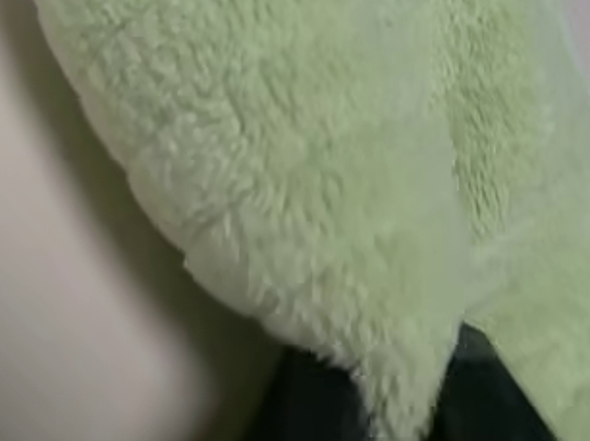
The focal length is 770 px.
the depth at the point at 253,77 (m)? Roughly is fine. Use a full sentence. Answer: The point at 253,77 is at a depth of 0.10 meters.
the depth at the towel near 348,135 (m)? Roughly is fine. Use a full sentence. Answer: The towel near 348,135 is at a depth of 0.11 meters.
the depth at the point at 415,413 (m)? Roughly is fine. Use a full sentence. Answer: The point at 415,413 is at a depth of 0.09 meters.
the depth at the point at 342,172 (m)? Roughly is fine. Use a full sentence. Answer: The point at 342,172 is at a depth of 0.10 meters.
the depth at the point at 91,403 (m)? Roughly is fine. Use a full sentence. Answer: The point at 91,403 is at a depth of 0.12 meters.
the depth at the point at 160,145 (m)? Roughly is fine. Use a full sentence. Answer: The point at 160,145 is at a depth of 0.10 meters.
